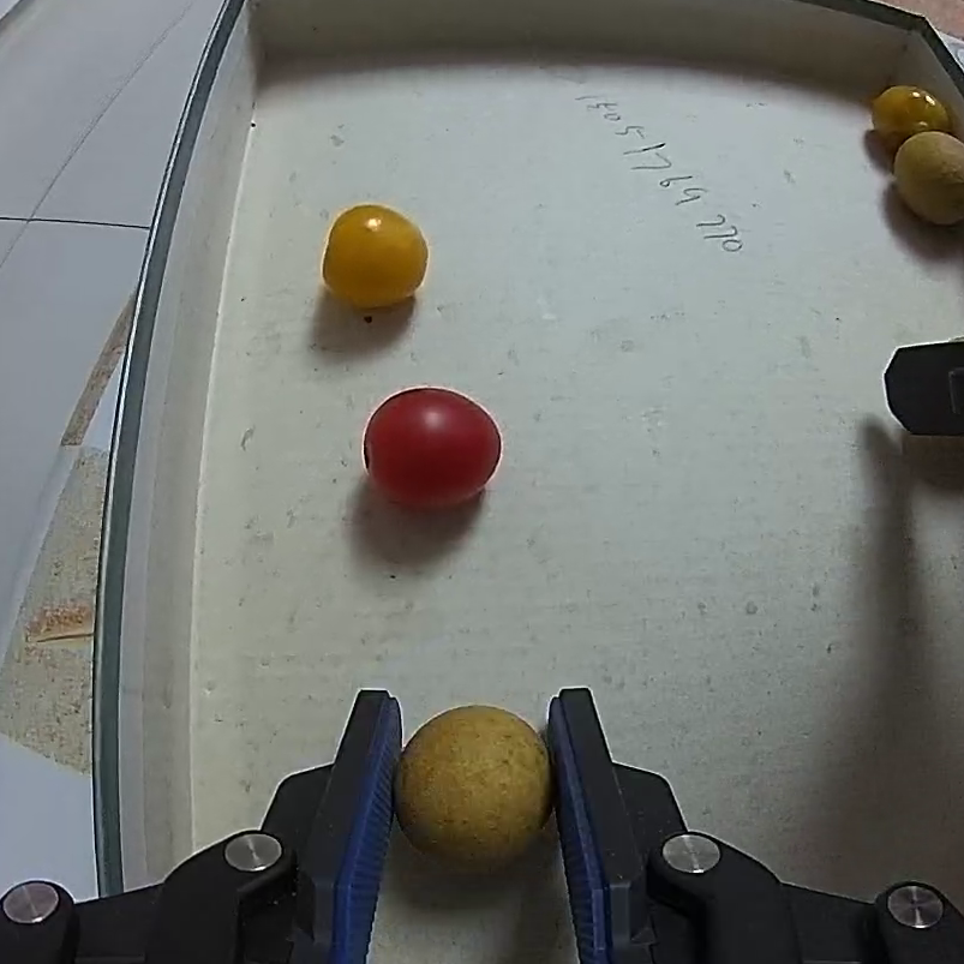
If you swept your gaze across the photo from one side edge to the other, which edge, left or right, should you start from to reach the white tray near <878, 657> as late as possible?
Left.

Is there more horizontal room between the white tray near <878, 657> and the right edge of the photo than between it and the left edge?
No.

